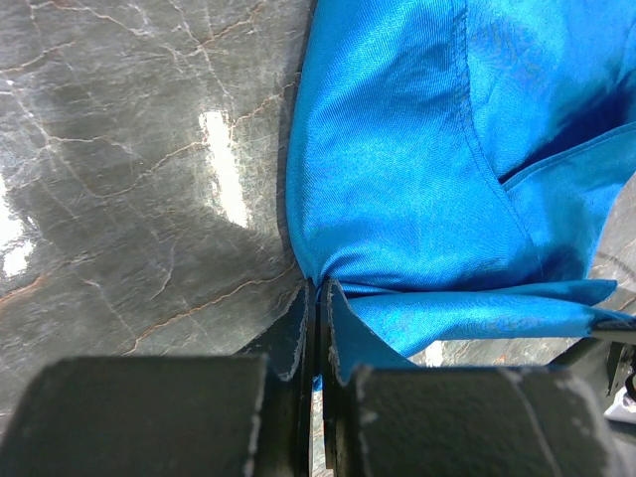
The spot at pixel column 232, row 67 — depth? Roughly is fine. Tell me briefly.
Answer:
Around 11 centimeters.
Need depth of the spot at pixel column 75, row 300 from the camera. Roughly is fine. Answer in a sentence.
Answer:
It's 11 centimeters away.
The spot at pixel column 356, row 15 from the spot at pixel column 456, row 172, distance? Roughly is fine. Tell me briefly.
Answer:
Roughly 8 centimeters.
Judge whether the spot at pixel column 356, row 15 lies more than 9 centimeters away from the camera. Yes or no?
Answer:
yes
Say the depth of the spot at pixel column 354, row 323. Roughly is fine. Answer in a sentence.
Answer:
I'd say 10 centimeters.
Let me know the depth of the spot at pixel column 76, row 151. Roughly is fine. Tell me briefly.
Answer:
Estimated at 10 centimeters.
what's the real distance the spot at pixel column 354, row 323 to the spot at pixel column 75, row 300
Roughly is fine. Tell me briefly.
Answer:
Around 8 centimeters.
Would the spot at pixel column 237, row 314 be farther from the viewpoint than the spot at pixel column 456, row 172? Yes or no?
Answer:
no
